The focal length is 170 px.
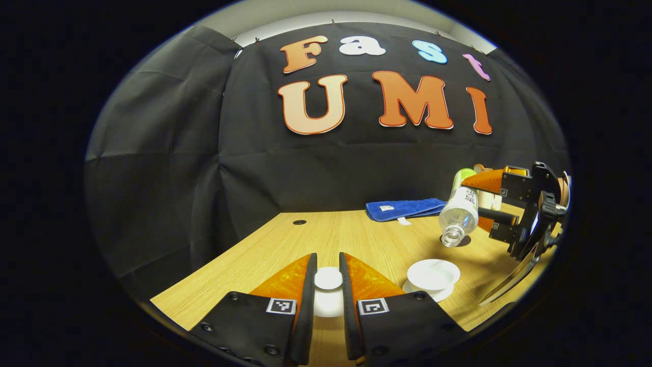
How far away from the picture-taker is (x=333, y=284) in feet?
0.306

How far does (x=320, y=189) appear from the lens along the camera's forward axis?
2.464ft

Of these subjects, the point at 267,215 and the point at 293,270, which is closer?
the point at 293,270

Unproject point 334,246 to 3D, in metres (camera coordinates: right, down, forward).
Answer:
(0.025, 0.197, 0.443)

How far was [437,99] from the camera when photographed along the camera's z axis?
0.518 metres

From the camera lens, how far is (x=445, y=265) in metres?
0.182

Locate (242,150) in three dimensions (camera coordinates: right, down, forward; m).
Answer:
(-0.404, -0.196, 0.693)

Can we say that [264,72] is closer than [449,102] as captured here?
No

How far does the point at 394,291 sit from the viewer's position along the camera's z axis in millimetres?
74

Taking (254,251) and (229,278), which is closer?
(229,278)

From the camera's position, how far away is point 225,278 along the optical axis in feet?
0.822

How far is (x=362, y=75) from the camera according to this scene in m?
0.570

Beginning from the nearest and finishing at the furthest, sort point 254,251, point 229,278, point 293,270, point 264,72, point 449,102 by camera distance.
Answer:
1. point 293,270
2. point 229,278
3. point 254,251
4. point 449,102
5. point 264,72

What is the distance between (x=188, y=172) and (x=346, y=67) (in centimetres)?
86.7

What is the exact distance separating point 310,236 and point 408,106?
72.7cm

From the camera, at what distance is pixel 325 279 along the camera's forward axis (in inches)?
3.91

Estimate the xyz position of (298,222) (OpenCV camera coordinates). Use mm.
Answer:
(-117, 174, 672)

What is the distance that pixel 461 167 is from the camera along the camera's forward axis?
1.899ft

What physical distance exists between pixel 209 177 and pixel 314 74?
734 millimetres

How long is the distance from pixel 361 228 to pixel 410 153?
42.4cm

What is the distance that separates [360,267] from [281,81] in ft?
2.880

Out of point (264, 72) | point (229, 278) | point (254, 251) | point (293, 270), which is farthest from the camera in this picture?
point (264, 72)

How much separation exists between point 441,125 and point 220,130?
105.0 cm
